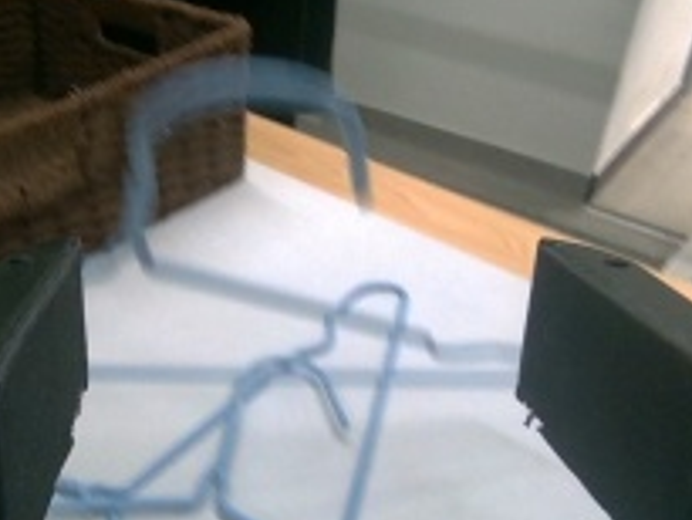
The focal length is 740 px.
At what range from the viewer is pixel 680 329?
80 mm

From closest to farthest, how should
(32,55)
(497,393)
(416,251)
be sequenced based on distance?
(497,393)
(416,251)
(32,55)

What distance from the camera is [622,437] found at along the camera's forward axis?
86mm

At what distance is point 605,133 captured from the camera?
1.779m

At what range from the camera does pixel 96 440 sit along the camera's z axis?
1.134 ft

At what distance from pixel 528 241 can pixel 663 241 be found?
52.07 inches

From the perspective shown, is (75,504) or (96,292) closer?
(75,504)

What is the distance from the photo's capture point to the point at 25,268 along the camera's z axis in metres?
0.084

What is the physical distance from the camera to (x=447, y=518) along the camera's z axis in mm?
333

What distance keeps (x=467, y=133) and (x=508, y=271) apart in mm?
1476

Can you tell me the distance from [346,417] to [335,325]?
0.071 m

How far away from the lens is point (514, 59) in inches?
70.59

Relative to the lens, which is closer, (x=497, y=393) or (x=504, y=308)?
(x=497, y=393)

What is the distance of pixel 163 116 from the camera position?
46.5cm

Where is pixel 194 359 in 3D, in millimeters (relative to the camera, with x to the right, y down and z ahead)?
(-84, 55, 398)

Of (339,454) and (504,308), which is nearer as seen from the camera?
(339,454)

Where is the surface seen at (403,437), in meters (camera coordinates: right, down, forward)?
(0.027, 0.087, 0.368)

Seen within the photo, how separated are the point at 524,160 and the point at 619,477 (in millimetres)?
1881

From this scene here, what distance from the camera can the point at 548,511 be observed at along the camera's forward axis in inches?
13.47

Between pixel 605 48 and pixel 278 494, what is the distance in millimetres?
1579

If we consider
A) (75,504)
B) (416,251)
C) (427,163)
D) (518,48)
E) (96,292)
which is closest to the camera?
(75,504)

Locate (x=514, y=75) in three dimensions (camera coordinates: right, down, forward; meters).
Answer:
(0.393, -0.438, 1.815)

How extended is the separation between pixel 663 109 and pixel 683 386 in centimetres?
241.1
